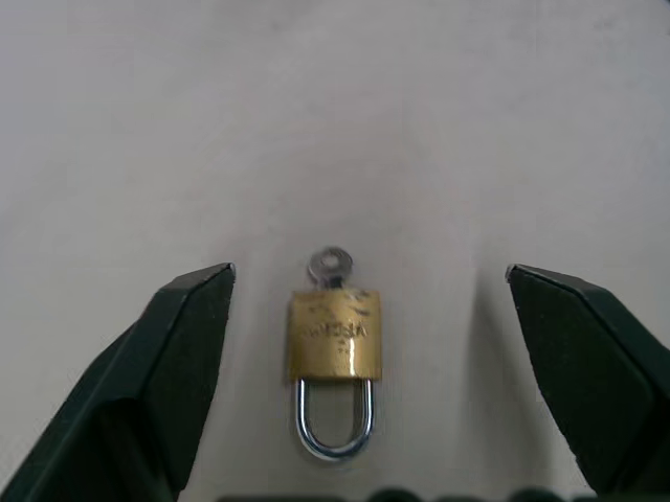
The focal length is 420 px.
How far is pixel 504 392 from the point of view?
0.097 meters

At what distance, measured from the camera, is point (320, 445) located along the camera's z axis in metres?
0.095

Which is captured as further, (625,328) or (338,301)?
(338,301)

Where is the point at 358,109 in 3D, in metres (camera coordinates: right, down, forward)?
(0.008, -0.048, 0.139)

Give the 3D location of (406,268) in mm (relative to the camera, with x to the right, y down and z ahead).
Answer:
(20, 4, 113)

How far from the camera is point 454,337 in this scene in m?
0.104

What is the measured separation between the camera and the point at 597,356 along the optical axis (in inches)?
2.72

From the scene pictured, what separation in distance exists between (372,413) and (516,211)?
70mm

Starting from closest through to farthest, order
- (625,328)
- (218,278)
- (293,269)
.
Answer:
(625,328)
(218,278)
(293,269)

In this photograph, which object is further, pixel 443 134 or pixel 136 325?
pixel 443 134

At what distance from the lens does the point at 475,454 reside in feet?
0.302

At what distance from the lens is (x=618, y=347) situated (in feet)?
0.212

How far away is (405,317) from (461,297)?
0.62 inches

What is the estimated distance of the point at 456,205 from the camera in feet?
0.398

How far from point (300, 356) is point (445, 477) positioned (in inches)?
1.65

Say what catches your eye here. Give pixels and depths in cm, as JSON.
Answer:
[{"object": "brass padlock", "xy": [335, 335], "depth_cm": 9.6}, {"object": "key", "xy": [330, 265], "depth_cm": 11.4}]

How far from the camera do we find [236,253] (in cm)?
11.7

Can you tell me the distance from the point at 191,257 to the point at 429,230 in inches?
2.69
